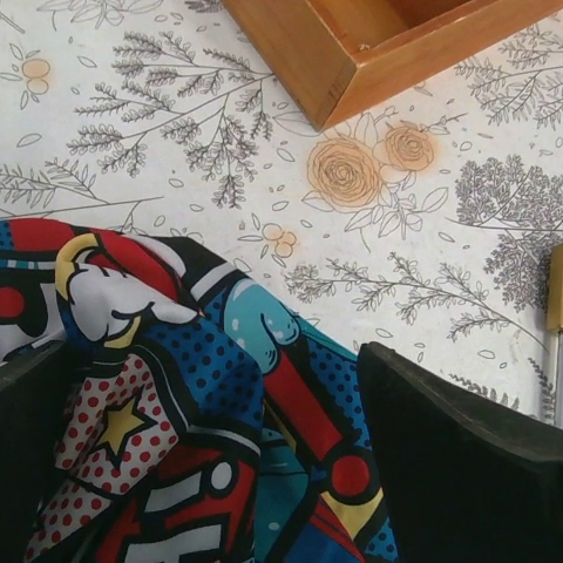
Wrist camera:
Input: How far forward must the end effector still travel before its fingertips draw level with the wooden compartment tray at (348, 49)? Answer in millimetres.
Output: Approx. 129 millimetres.
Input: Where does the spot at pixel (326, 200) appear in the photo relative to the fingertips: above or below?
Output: Above.
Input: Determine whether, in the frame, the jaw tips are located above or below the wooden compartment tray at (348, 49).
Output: Below.
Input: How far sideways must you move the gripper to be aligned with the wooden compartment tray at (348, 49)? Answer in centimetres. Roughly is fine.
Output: Right: 6 centimetres.
